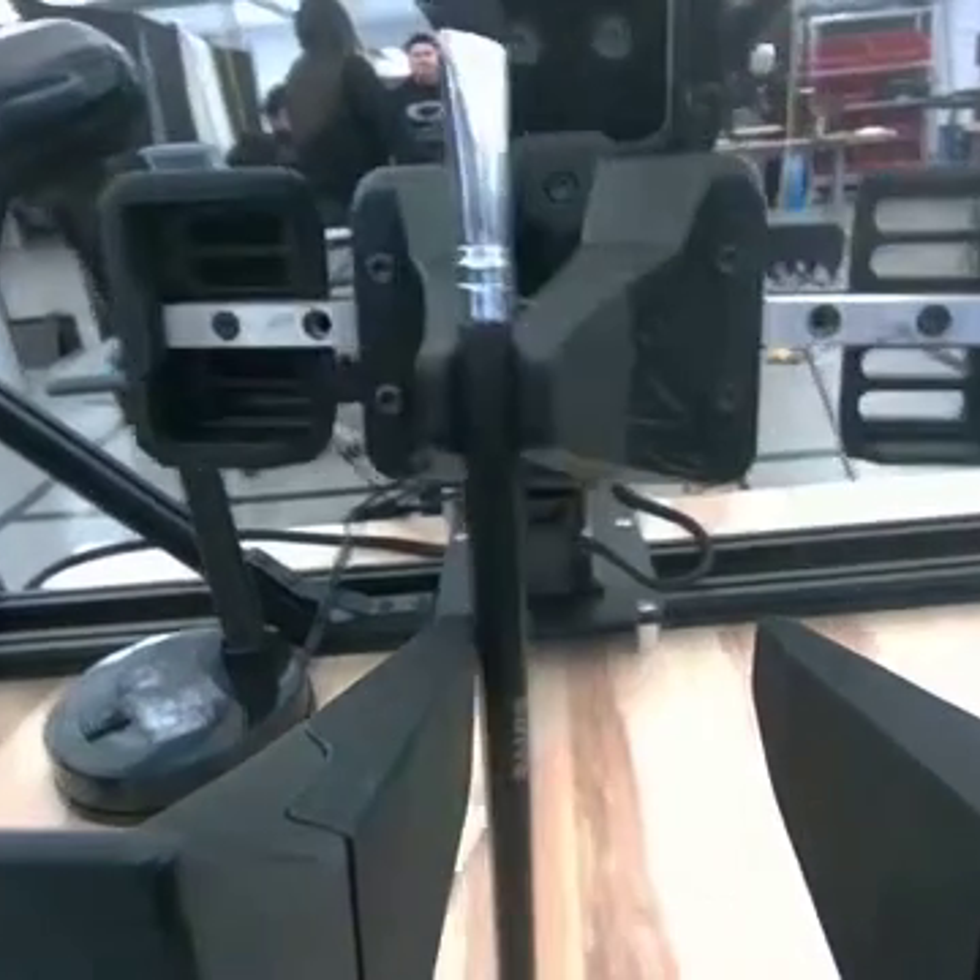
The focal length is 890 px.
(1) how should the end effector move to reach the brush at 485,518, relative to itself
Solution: 1.6 centimetres left, 1.2 centimetres up and 1.1 centimetres forward.
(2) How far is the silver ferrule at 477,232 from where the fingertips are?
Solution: Something like 5.4 centimetres.
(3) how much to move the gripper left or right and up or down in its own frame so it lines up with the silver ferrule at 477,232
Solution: Move 1.7 centimetres left and 4.7 centimetres up.
